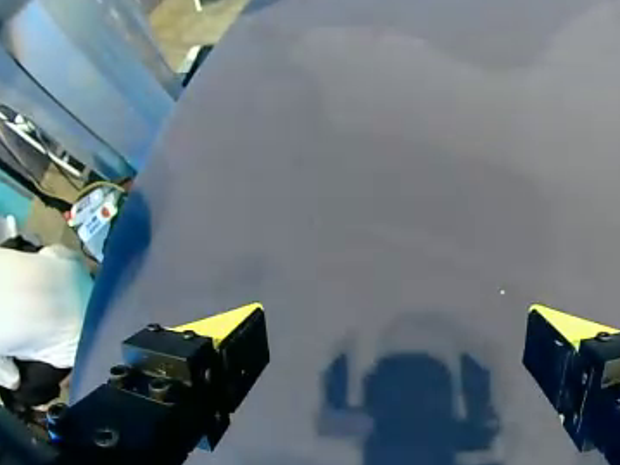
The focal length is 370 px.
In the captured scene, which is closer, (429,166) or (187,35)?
(429,166)

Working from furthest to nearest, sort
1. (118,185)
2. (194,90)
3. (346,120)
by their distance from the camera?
(118,185) → (194,90) → (346,120)

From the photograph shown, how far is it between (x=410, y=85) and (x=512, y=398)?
0.298 meters

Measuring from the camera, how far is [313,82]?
1.187 feet

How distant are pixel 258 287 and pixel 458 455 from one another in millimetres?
212

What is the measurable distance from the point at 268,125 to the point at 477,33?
0.249m

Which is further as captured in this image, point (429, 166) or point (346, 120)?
point (346, 120)

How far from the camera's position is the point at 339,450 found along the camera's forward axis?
25.3 cm

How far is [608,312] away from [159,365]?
30.0 cm

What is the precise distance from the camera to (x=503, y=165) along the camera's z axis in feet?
0.901

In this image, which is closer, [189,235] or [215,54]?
[189,235]

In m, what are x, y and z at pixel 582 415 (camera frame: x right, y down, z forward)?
(0.058, 0.046, 0.059)

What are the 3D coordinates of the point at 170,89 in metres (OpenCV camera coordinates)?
(-0.328, -0.300, 0.729)

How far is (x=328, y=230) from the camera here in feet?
1.009

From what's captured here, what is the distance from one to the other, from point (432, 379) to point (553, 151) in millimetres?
222

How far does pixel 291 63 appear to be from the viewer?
381 millimetres

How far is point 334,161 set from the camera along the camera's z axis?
32.5cm

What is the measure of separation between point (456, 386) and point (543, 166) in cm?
19.9

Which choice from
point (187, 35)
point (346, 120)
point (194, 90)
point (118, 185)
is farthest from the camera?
point (187, 35)

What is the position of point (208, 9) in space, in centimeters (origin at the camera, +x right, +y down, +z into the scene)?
(-65.8, -121.7, 175.1)

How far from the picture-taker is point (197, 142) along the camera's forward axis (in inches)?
15.11

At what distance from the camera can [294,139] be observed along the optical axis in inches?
13.61

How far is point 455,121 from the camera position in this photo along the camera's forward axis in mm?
300
